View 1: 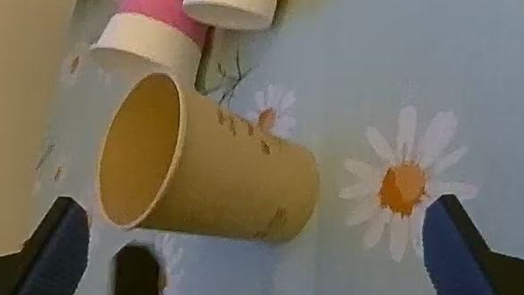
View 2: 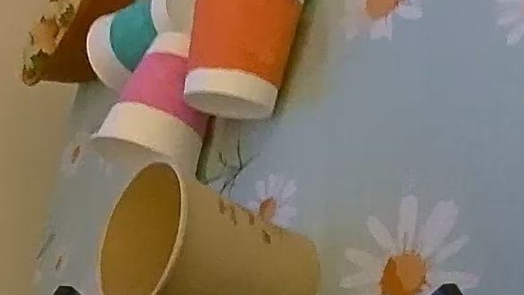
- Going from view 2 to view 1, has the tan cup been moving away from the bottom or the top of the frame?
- the bottom
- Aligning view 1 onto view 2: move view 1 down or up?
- down
